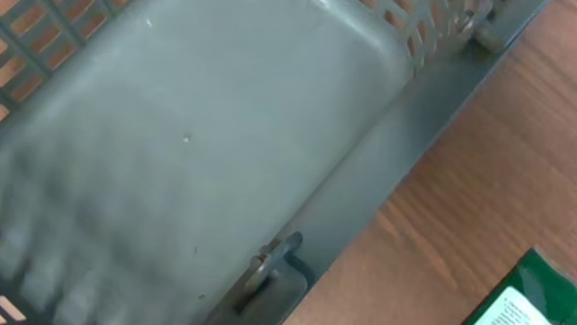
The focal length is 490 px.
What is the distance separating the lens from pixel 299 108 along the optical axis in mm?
435

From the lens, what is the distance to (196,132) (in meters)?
0.426

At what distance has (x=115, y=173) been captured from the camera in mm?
413

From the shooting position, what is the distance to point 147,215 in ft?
1.326

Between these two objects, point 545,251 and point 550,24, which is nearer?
point 545,251

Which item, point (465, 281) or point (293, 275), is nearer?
point (293, 275)

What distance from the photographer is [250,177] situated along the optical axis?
16.37 inches

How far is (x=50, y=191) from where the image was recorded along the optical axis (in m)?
0.408

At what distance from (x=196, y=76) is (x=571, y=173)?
341 mm

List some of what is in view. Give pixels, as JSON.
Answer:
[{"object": "grey mesh basket", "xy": [191, 159]}]

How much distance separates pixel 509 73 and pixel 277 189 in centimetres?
24.0

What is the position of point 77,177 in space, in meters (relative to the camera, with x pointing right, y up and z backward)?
(-0.177, -0.013, -0.411)

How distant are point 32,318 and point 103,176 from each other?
0.415 ft

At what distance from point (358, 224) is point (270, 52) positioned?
0.298 metres

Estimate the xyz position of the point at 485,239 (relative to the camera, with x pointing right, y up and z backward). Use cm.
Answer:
(16.7, -6.6, -41.3)

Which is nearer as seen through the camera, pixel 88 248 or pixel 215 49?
pixel 88 248

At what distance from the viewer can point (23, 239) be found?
15.57 inches

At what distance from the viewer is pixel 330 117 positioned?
1.422 ft
